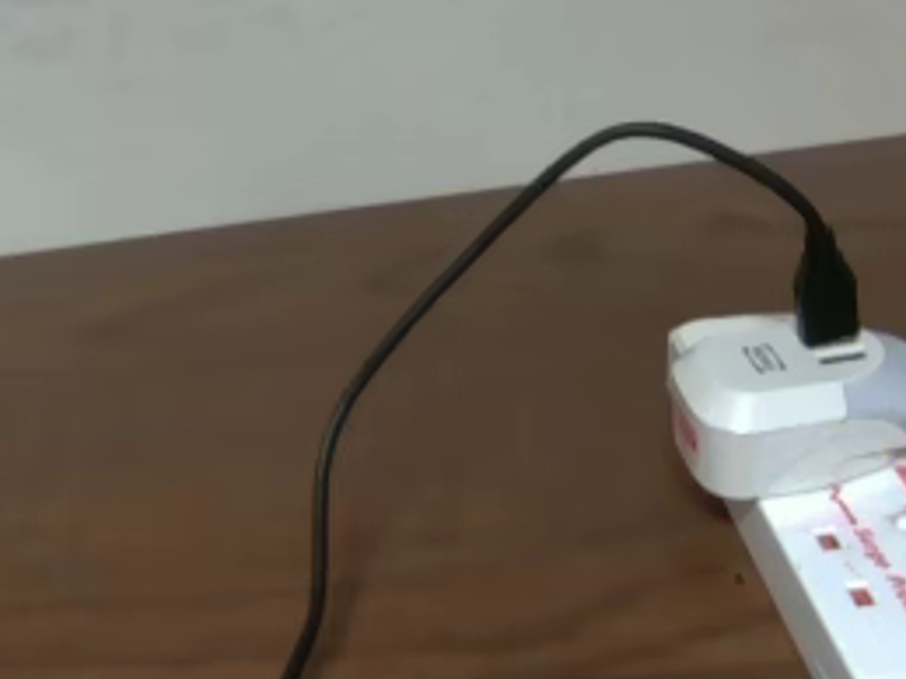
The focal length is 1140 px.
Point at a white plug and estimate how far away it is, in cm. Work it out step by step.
Location: (799, 414)
Endpoints: (793, 318), (808, 489)
Span in pixels = sqrt((808 - 793)^2 + (489 - 318)^2) = 172 px
True span ≈ 5.1 cm
Distance from the camera = focal length * true span / span in pixels = 1140 * 5.1 / 172 = 33.8 cm
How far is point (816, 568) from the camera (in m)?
0.30
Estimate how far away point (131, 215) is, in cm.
62.8
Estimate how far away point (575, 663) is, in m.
0.33
